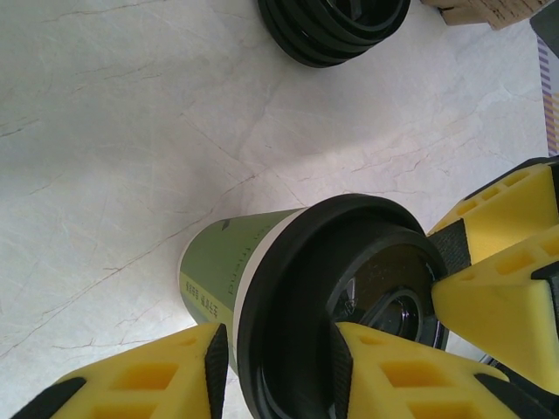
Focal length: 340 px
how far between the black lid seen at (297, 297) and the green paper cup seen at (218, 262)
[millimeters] 54 millimeters
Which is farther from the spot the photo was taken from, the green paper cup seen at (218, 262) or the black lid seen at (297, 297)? the green paper cup
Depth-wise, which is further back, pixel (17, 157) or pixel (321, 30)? pixel (321, 30)
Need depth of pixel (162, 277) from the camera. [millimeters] 192 millimeters
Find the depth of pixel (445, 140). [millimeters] 342 millimeters
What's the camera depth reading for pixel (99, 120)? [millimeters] 172 millimeters
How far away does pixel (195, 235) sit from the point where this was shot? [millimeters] 201 millimeters
